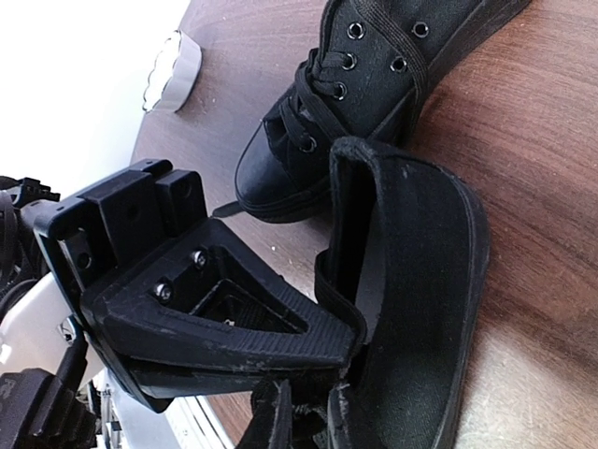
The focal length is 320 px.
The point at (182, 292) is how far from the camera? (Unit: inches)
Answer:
4.1 in
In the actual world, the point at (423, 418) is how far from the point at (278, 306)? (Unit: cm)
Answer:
7.8 cm
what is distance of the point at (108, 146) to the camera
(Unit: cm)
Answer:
64.7 cm
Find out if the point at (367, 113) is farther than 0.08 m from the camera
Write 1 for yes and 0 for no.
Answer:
1
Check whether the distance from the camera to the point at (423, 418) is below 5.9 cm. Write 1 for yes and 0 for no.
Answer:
0
